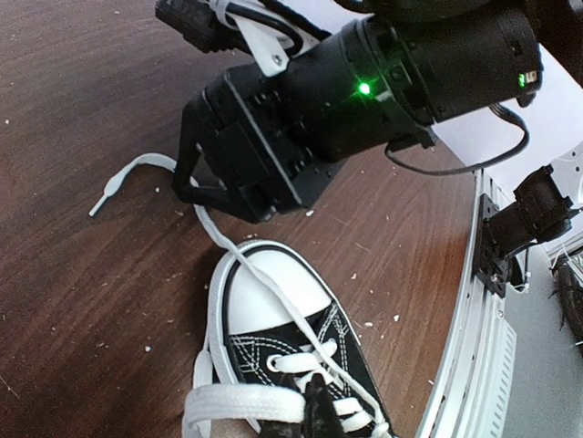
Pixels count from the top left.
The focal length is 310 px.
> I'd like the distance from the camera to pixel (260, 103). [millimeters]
116 mm
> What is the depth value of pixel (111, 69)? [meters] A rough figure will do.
0.23 m
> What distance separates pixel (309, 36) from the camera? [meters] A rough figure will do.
0.13 m
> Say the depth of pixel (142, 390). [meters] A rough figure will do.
0.14 m
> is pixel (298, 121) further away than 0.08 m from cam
Yep
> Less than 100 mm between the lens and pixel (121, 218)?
Nope
